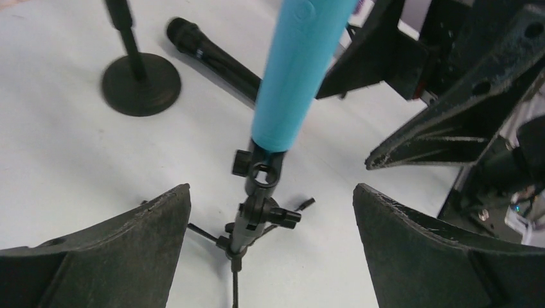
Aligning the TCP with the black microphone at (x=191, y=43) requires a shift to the left.
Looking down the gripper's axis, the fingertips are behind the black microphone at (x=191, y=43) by 323 mm.
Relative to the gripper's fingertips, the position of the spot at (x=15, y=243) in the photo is lower.
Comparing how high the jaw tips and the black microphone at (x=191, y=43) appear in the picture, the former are lower.
